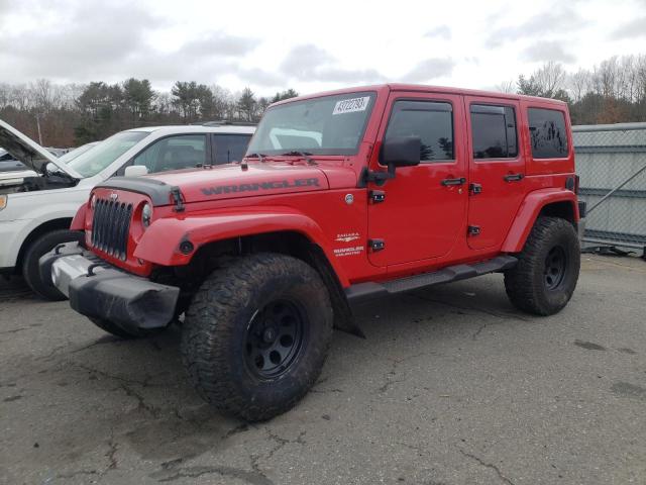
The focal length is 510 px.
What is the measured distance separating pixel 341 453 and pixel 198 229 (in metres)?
1.34

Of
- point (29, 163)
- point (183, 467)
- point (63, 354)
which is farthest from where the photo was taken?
point (29, 163)

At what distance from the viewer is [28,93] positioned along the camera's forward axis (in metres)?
62.9

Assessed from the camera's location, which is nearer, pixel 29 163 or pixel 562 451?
pixel 562 451

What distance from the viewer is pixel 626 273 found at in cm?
699

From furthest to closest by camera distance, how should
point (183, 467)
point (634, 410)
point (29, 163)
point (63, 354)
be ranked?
point (29, 163), point (63, 354), point (634, 410), point (183, 467)

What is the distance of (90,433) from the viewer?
276cm

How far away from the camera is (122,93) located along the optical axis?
1949 inches

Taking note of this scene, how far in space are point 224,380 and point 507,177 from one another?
9.77 feet

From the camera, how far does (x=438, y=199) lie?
151 inches

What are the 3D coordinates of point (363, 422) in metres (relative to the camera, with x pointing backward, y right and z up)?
(-2.88, 0.23, -1.02)

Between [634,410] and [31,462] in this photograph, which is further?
[634,410]

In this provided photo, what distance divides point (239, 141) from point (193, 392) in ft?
12.3

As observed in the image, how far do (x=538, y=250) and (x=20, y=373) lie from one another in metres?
4.22

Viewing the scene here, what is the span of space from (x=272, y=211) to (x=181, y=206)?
0.51 meters

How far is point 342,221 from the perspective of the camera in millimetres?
3295

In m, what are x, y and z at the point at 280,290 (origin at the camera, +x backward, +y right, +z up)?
(-2.84, -0.24, -0.27)

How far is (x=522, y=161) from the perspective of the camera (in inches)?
177

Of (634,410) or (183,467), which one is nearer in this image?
(183,467)

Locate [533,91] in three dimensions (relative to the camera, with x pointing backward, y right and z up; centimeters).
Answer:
(-4116, 1702, 1221)

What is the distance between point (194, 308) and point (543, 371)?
2.46m

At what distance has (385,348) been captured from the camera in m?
4.02

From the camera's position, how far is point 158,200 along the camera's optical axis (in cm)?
274
